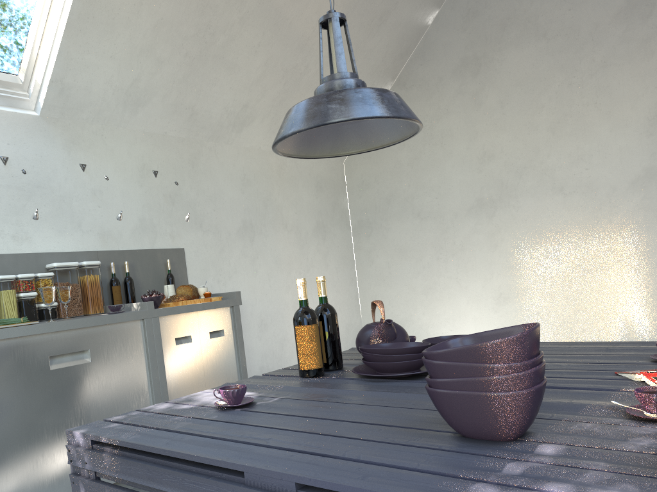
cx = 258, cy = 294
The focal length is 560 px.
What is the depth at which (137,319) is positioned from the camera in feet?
11.0

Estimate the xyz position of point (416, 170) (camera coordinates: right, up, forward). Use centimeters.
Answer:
(157, 123, 558)

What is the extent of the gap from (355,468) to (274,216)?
4353 millimetres

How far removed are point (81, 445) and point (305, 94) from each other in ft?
13.8

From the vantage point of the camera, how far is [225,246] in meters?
4.72

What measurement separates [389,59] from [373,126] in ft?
13.4

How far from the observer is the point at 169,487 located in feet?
4.05

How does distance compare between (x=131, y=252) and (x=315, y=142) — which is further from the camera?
(x=131, y=252)

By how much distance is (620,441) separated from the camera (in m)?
0.99

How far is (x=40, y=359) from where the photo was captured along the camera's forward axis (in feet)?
9.59

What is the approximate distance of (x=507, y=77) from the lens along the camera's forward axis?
4.93 meters

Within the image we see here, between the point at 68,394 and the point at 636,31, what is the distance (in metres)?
4.84

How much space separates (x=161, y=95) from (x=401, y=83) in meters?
2.71

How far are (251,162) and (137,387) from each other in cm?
253

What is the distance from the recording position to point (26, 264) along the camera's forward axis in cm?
345

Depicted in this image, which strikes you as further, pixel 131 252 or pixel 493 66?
pixel 493 66

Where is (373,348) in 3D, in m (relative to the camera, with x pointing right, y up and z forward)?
(0.39, -0.19, 1.93)

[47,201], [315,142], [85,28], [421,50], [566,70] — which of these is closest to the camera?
[315,142]

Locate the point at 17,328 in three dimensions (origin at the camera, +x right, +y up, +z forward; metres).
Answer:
(-1.22, -0.18, 2.82)

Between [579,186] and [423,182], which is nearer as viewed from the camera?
[579,186]

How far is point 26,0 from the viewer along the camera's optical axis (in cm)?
324

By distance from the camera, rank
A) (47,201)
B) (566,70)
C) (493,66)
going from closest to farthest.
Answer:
(47,201) < (566,70) < (493,66)

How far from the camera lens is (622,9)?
170 inches
